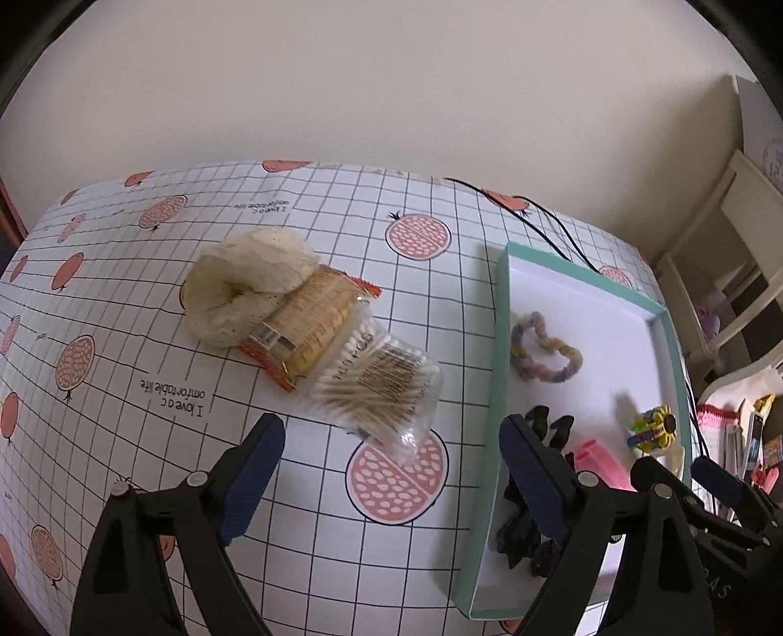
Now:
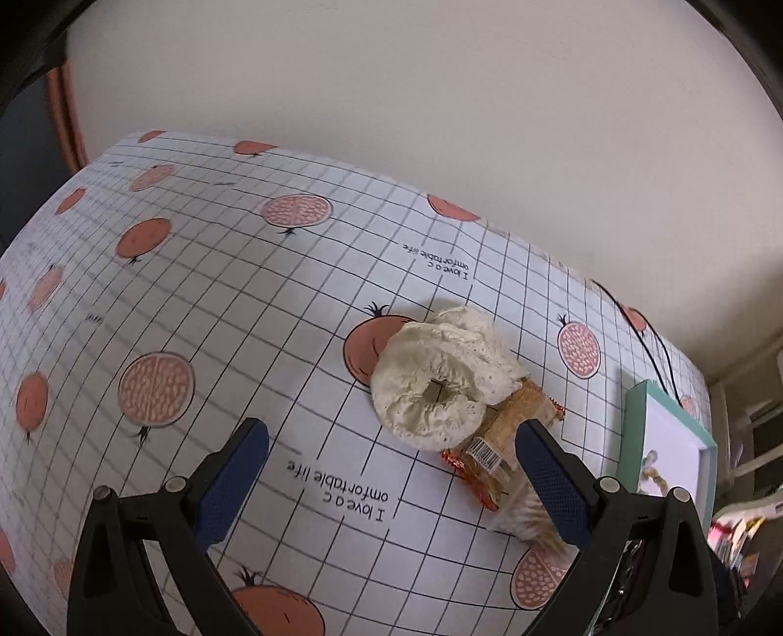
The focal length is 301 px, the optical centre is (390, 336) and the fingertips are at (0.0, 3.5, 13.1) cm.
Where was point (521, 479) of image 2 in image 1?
[315, 359]
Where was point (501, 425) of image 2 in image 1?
[284, 308]
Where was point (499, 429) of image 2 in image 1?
[282, 311]
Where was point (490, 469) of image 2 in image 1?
[268, 346]
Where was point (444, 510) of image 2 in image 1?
[252, 400]
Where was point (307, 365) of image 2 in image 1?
[155, 310]
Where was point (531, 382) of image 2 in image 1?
[324, 267]
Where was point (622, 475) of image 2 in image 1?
[497, 349]
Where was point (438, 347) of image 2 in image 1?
[219, 261]
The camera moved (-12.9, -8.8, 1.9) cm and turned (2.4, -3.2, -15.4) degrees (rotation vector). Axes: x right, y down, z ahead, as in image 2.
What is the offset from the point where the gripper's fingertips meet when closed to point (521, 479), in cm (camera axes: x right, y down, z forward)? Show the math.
In image 1: (315, 359)
Lens distortion: too large to triangulate
Depth ≈ 17.3 cm
Right of the camera ≈ 8.9 cm
Down from the camera ≈ 9.7 cm
From the fingertips = (right, down, depth) − fingertips = (8.9, 9.7, 17.3) − (0.0, 3.5, 13.1) = (8.9, 6.2, 4.2) cm
Between the fingers? no
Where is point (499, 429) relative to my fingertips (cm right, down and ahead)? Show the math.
In image 1: (282, 311)
Lens distortion: too large to triangulate
Depth ≈ 18.1 cm
Right of the camera ≈ 7.2 cm
Down from the camera ≈ 6.1 cm
From the fingertips = (right, down, depth) − fingertips = (7.2, 6.1, 18.1) − (0.0, 3.5, 13.1) = (7.2, 2.6, 5.0) cm
Between the fingers? no
